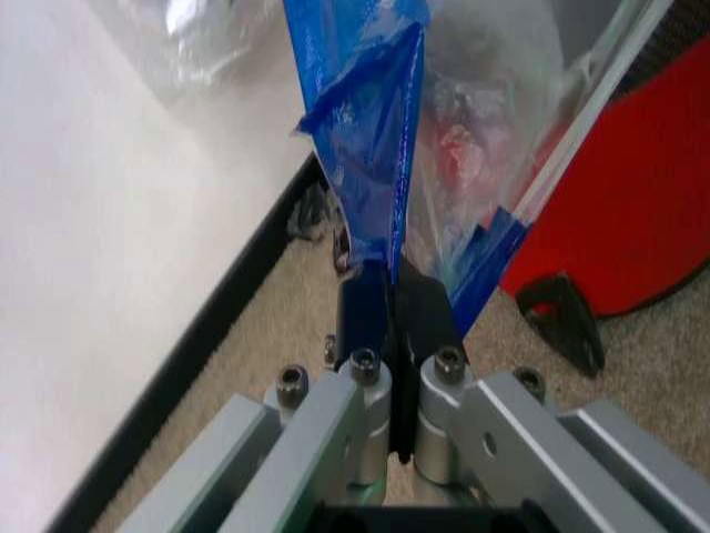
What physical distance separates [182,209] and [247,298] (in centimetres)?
12.7

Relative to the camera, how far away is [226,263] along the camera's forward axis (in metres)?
0.485

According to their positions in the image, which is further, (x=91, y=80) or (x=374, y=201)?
(x=91, y=80)

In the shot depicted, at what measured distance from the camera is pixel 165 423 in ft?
1.616

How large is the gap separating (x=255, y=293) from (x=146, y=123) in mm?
209

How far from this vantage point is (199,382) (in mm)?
495

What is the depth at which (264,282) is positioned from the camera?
20.24 inches

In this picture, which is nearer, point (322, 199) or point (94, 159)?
point (94, 159)

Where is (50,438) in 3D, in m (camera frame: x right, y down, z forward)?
(-0.355, 0.149, 0.421)

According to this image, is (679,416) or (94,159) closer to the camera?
(679,416)

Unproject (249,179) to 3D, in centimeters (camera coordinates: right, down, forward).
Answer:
(-13.4, -8.8, 47.0)

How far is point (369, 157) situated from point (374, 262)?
2.6 centimetres

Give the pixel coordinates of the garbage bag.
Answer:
(367,122)

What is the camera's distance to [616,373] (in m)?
0.261

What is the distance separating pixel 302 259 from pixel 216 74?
0.668 feet

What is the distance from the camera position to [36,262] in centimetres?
36.6

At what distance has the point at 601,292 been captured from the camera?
0.252 m

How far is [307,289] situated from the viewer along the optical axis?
471mm
